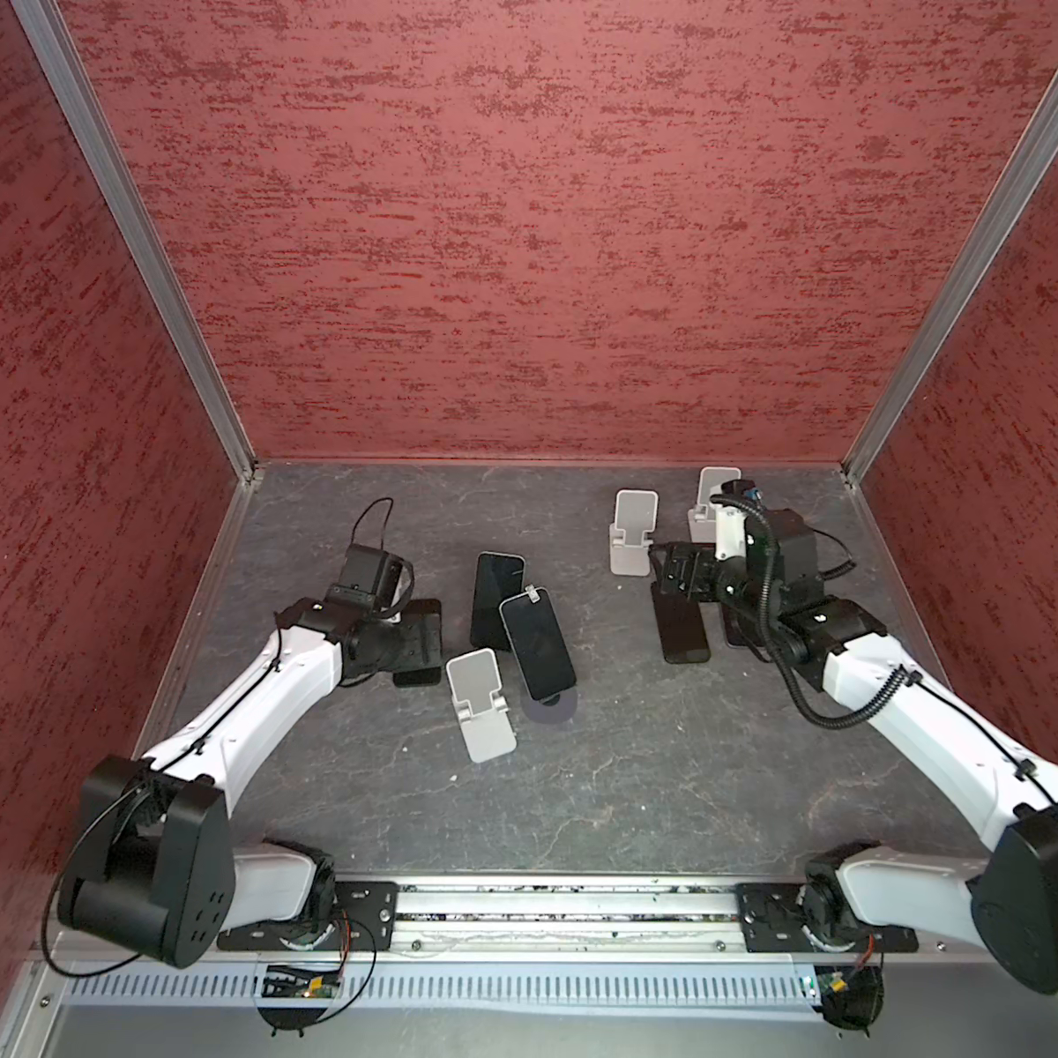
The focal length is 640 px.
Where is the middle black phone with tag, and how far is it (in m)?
(681, 625), 1.014 m
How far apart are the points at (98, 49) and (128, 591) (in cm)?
67.6
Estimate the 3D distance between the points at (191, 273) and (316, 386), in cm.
25.0
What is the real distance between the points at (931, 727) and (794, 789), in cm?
42.6
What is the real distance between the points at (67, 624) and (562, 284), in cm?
81.3
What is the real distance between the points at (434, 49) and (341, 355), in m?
0.472
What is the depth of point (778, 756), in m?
0.885
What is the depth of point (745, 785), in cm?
86.4
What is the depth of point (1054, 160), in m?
0.814
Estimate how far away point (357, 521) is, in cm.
114.8
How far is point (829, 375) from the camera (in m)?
1.105
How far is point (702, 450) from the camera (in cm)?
124.3
